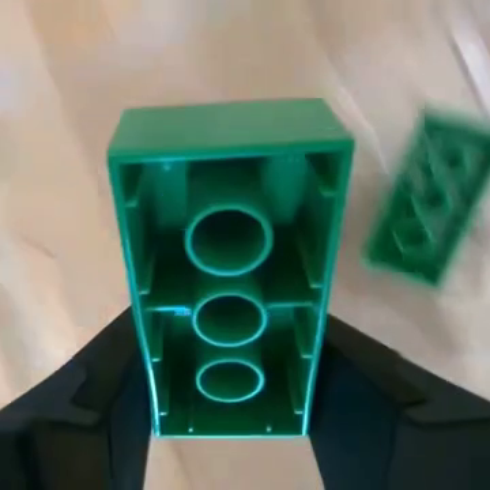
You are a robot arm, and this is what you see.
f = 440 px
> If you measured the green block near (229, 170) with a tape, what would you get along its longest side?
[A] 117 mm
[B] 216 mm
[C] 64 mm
C
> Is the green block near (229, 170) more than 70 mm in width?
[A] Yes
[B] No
B
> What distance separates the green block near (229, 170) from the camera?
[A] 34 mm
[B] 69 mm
B
